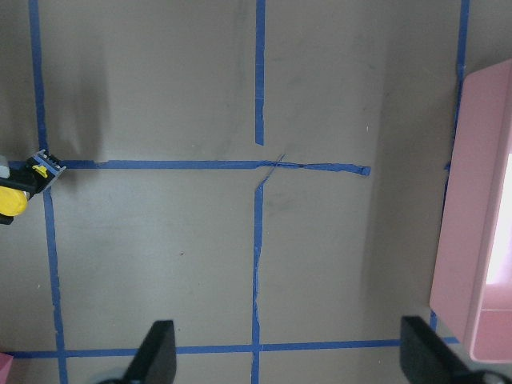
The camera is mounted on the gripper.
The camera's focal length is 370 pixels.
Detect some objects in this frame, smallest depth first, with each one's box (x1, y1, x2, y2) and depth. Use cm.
- blue tape: [29, 0, 49, 150]; 39.0 cm
- pink plastic bin: [430, 60, 512, 362]; 39.3 cm
- blue tape: [255, 0, 266, 146]; 41.2 cm
- blue tape: [61, 160, 370, 176]; 42.0 cm
- blue tape: [43, 189, 68, 384]; 42.6 cm
- blue tape: [457, 0, 470, 80]; 42.6 cm
- blue tape: [251, 154, 284, 384]; 44.1 cm
- pink plastic bin: [0, 353, 13, 384]; 44.5 cm
- blue tape: [2, 351, 58, 359]; 45.5 cm
- blue tape: [65, 349, 138, 358]; 46.3 cm
- blue tape: [177, 345, 253, 354]; 47.4 cm
- blue tape: [262, 339, 400, 352]; 49.0 cm

